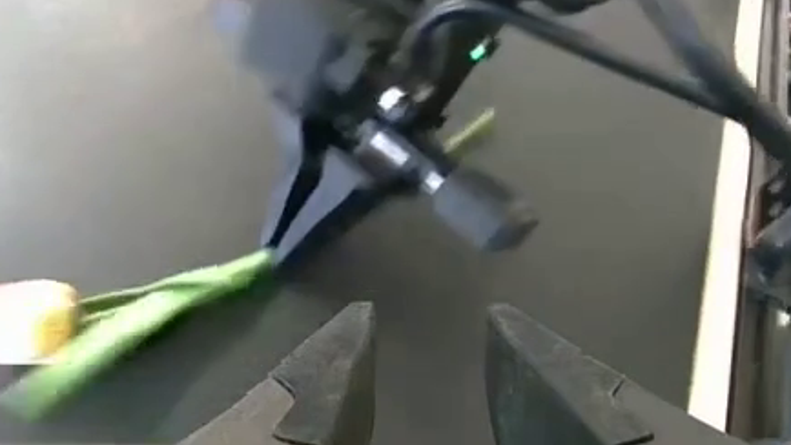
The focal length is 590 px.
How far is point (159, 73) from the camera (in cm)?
38.3
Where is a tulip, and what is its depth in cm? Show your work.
Location: (13, 321)
Edges: (8, 284), (17, 365)
Span in pixels = √((17 - 8)² + (365 - 284)²) = 81 px
Real span ≈ 3.5 cm
Depth = focal length × real span / span in pixels = 590 × 3.5 / 81 = 25.5 cm
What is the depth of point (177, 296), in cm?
26.9
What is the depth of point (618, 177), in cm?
35.6
